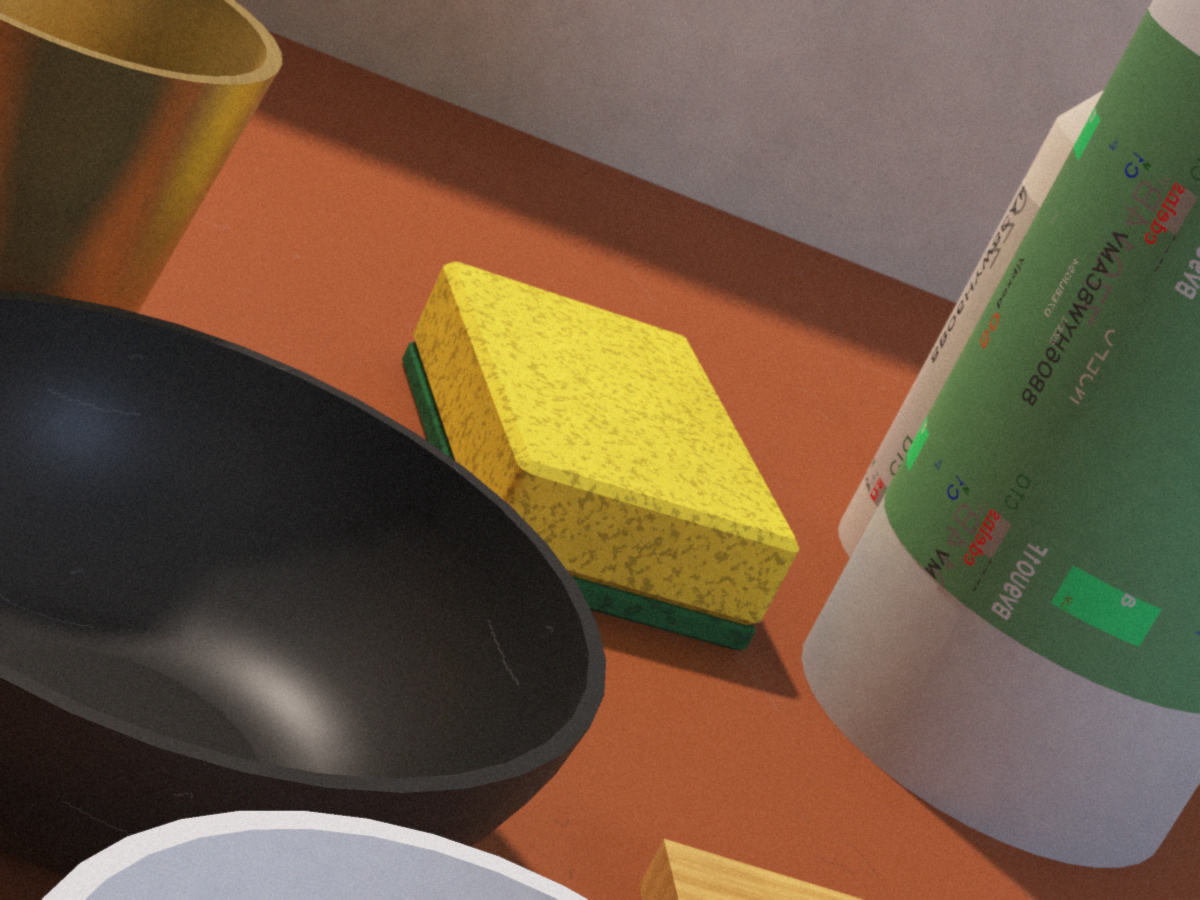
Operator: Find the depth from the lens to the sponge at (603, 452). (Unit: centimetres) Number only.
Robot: 51.4
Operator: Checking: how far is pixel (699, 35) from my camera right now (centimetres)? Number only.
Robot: 79.0
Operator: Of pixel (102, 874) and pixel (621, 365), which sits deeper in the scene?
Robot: pixel (621, 365)
